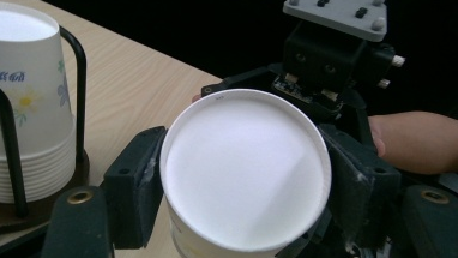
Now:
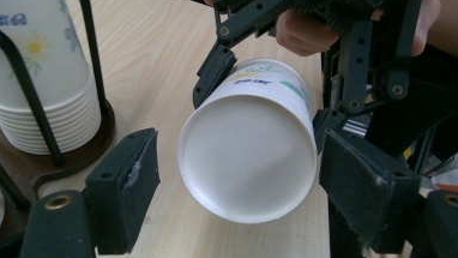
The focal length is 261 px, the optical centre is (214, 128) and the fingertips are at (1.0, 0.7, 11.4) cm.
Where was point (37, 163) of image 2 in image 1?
out of view
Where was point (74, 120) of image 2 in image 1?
[49, 170]
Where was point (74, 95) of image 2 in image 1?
[54, 145]
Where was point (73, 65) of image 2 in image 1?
[59, 117]
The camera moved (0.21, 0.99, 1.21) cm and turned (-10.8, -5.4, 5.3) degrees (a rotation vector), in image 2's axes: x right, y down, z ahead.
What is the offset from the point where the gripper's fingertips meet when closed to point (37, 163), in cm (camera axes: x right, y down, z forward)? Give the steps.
Match in image 1: out of view, so can't triangulate
Depth by eye: about 20.0 cm
Right of the camera = (x - centre x) * depth / focal length = (37 - 214) * 20.0 / 261 = -13.6 cm
Down from the camera = (y - centre y) * depth / focal length = (163 - 128) * 20.0 / 261 = 2.7 cm
Offset = (right, down, depth) - fingertips = (-13.6, 2.7, 20.0) - (1.0, 0.7, 11.4) = (-14.6, 2.0, 8.6) cm
Would the fingertips close on that exact spot? no
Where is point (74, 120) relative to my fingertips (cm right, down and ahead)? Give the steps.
Match in image 1: (49, 170)
Lens distortion: small
Corrected for the turn = (49, 170) rotated by (10.8, 5.4, -5.3) degrees = (86, 133)
Parallax in y = 133 - 120 = 13 px
Pixels from centre = 133 - 128 = 5 px
Depth = (focal length * move down - pixels from centre * move ahead) / parallax = (261 * 0.99 - 5 * 1.21) / 13 = (258.39 - 6.05) / 13 = 252.34 / 13 = 19.4 cm
Right of the camera = (x - centre x) * depth / focal length = (74 - 214) * 19.4 / 261 = -10.4 cm
Down from the camera = (y - centre y) * depth / focal length = (120 - 128) * 19.4 / 261 = -0.6 cm
Offset = (right, down, depth) - fingertips = (-10.4, -0.6, 19.4) - (1.0, 0.7, 11.4) = (-11.4, -1.3, 8.0) cm
Would the fingertips close on that exact spot? no
